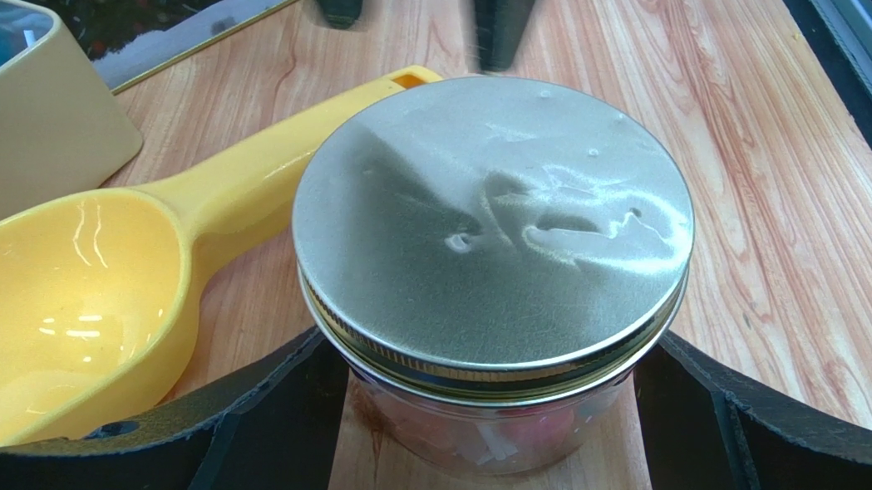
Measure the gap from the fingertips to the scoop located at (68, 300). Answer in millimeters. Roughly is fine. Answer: ~115 mm.
